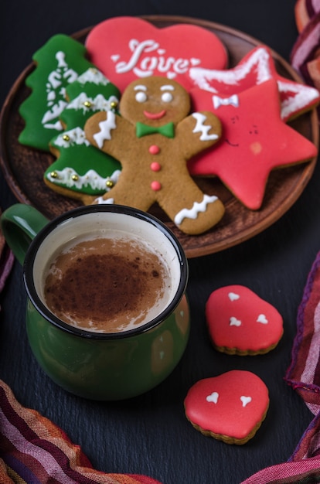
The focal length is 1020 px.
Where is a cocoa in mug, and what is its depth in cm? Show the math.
Position in the image: (107, 284)
Edge pixels: (44, 285), (169, 281)
Apparent size = √((169 − 44)² + (285 − 281)²) = 125 px
Real size ≈ 6.9 cm
Distance from the camera = focal length × real size / apparent size = 1020 × 6.9 / 125 = 56.3 cm
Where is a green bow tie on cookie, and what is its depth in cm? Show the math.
Position in the image: (154, 129)
Edge pixels: (135, 129), (174, 130)
Apparent size = √((174 − 135)² + (130 − 129)²) = 39 px
Real size ≈ 2.5 cm
Distance from the camera = focal length × real size / apparent size = 1020 × 2.5 / 39 = 65.4 cm
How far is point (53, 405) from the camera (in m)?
0.592
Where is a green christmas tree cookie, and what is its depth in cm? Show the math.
Position in the image: (73, 142)
Edge pixels: (76, 198), (92, 68)
Apparent size = √((92 − 76)² + (198 − 68)²) = 131 px
Real size ≈ 8.5 cm
Distance from the camera = focal length × real size / apparent size = 1020 × 8.5 / 131 = 66.2 cm
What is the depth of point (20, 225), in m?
0.576
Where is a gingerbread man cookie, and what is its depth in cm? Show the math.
Position in the image: (158, 152)
Edge pixels: (129, 84), (194, 233)
Apparent size = √((194 − 129)² + (233 − 84)²) = 163 px
Real size ≈ 10.5 cm
Distance from the camera = focal length × real size / apparent size = 1020 × 10.5 / 163 = 65.7 cm
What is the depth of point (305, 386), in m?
0.596
